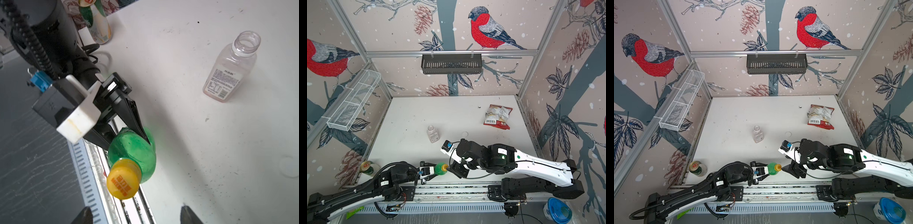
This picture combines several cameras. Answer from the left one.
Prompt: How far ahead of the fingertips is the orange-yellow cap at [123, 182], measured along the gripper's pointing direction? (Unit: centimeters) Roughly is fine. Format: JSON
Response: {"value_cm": 3}

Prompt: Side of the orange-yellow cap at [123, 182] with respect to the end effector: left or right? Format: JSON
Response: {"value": "left"}

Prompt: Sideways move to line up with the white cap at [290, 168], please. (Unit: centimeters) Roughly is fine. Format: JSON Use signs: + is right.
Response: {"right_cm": 33}

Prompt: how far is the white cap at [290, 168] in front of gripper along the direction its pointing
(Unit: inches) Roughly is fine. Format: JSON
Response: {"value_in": 8}

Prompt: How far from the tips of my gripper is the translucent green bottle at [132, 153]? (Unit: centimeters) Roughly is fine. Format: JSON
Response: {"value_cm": 8}

